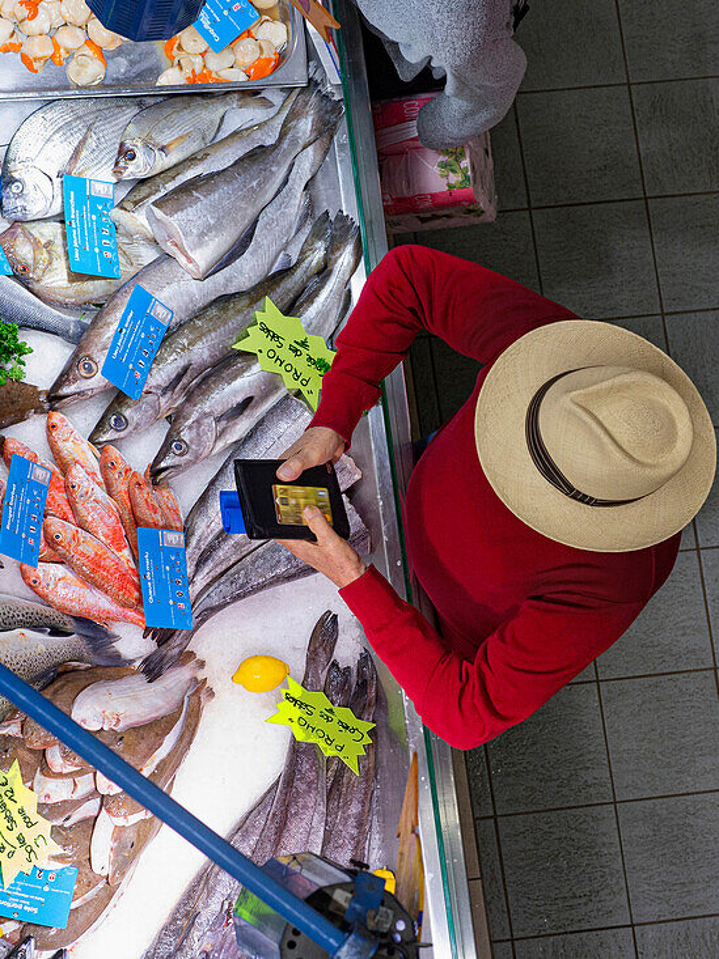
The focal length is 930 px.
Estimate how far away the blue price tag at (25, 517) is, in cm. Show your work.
Opposite edges: (30, 459), (18, 560)
True size ≈ 21.2 cm
Size in the image = √((30 - 18)² + (560 - 459)²) = 102 px
Distance from the camera = focal length × true size / size in the image = 930 × 21.2 / 102 = 193.3 cm
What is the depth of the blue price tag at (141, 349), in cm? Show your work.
Opposite edges: (154, 298), (117, 388)
True size ≈ 21.4 cm
Size in the image = √((154 - 117)² + (388 - 298)²) = 97 px
Distance from the camera = focal length × true size / size in the image = 930 × 21.4 / 97 = 205.2 cm
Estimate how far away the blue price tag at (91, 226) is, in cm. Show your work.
Opposite edges: (86, 177), (94, 275)
True size ≈ 21.7 cm
Size in the image = √((94 - 86)² + (275 - 177)²) = 98 px
Distance from the camera = focal length × true size / size in the image = 930 × 21.7 / 98 = 205.9 cm
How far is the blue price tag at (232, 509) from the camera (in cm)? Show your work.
Opposite edges: (229, 490), (234, 534)
True size ≈ 8.7 cm
Size in the image = √((234 - 229)² + (534 - 490)²) = 44 px
Distance from the camera = focal length × true size / size in the image = 930 × 8.7 / 44 = 183.9 cm
